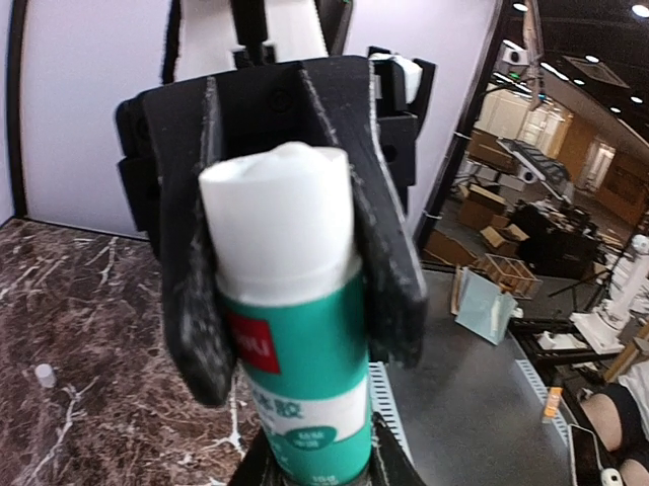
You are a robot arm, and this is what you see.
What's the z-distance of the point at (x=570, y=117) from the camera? Close to 145.8 in.
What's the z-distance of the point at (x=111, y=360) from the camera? Close to 16.6 in.
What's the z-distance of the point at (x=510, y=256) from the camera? Close to 124.6 in.
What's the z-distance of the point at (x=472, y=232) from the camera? Close to 134.5 in.
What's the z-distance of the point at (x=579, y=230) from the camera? Close to 116.9 in.
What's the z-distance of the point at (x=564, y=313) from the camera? Close to 98.3 in.
